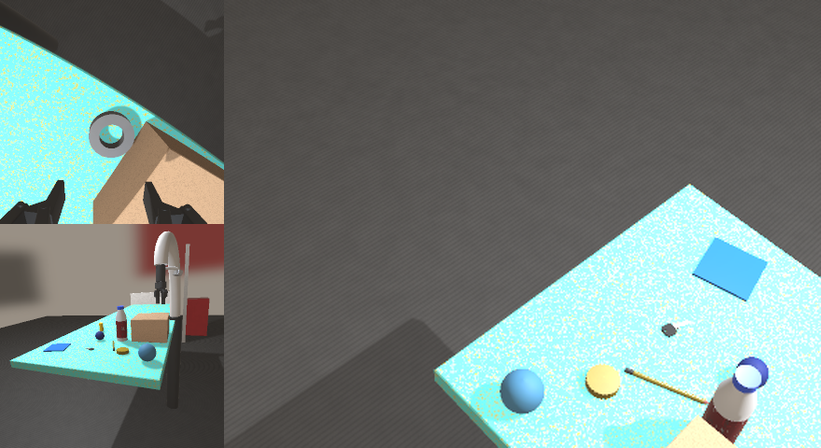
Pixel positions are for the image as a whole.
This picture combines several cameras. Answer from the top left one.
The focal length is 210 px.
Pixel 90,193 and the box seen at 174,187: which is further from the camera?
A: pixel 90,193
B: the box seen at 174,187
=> A
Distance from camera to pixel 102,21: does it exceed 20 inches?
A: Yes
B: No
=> A
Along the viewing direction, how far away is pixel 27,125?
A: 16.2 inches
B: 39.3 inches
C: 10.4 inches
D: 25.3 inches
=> C
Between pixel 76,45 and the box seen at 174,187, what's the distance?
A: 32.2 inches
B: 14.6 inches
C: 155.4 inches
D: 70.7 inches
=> A
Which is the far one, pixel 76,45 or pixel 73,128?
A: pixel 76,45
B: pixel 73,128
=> A
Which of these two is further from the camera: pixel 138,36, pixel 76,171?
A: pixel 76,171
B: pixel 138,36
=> B
